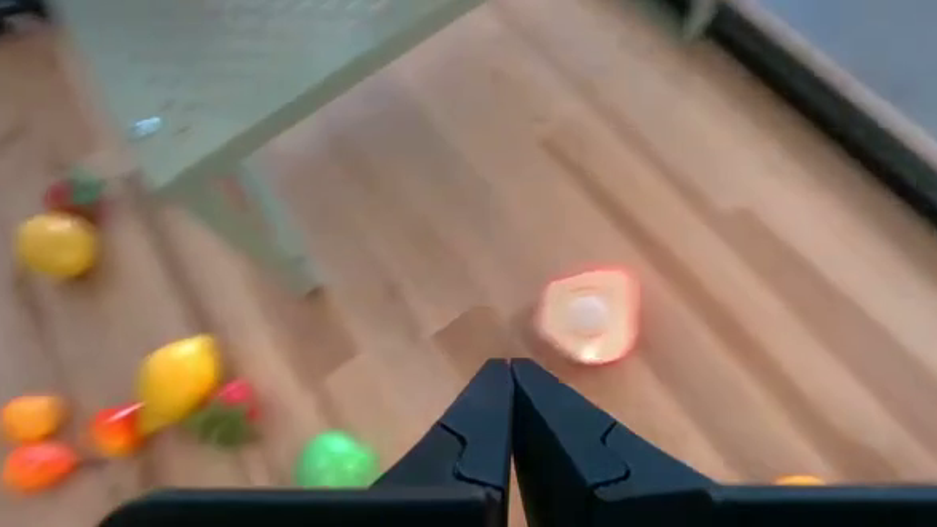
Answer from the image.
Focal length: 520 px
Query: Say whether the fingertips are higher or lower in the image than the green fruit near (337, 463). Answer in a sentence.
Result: In the image, the fingertips appear higher than the green fruit near (337, 463).
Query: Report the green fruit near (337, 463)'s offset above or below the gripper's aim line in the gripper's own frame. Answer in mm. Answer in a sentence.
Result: For the arm to point straight at the green fruit near (337, 463), its up/down shift in the gripper frame is 139 mm down.
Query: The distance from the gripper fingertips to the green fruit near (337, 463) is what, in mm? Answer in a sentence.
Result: Measured at the fingertips, my distance to the green fruit near (337, 463) is 215 mm.
